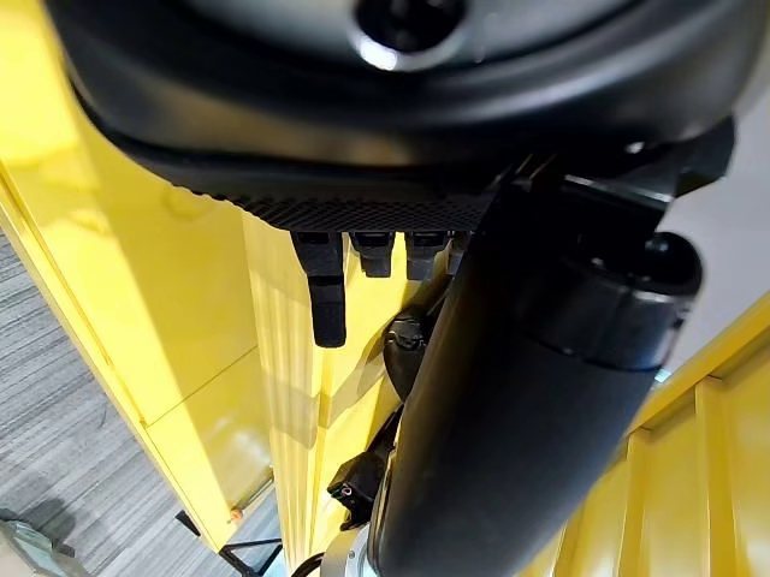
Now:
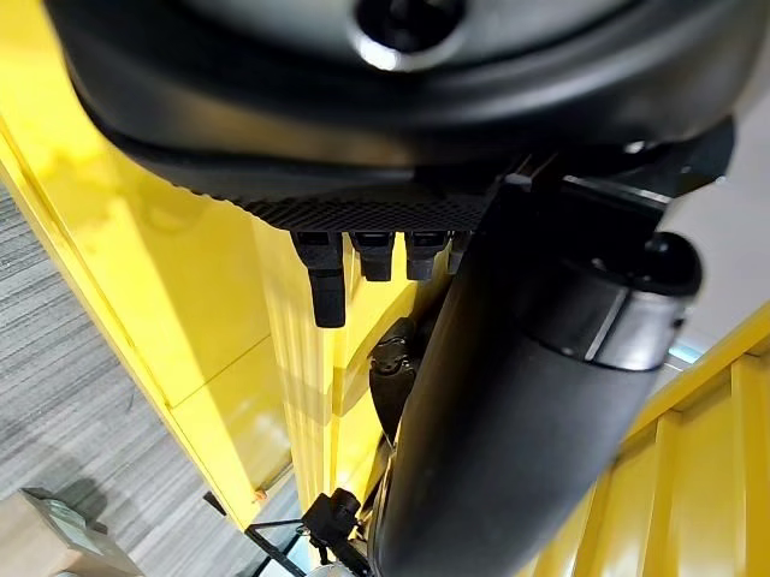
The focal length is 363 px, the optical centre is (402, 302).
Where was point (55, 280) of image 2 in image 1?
[31, 294]
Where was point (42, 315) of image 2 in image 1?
[15, 330]
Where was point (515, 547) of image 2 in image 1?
on the gripper
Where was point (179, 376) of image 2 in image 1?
[157, 393]
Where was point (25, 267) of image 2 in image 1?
[0, 281]
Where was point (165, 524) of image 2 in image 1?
[135, 546]
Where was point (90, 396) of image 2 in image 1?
[61, 412]
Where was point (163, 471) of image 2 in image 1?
[134, 491]
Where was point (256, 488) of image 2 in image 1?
[232, 507]
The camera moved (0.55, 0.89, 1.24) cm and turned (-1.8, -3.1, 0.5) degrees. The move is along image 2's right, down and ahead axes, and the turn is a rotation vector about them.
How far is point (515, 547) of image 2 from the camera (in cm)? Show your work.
In image 1: it moves with the camera, so can't triangulate
Estimated depth ≈ 7.4 cm
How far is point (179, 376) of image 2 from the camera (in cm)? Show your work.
In image 1: (157, 393)
Lens distortion: small
Without the rotation = (157, 393) rotated by (1.8, 3.1, -0.5) degrees = (187, 380)
Shift in x = 187 − 179 = 8 px, too small to triangulate
Estimated depth ≈ 62.0 cm
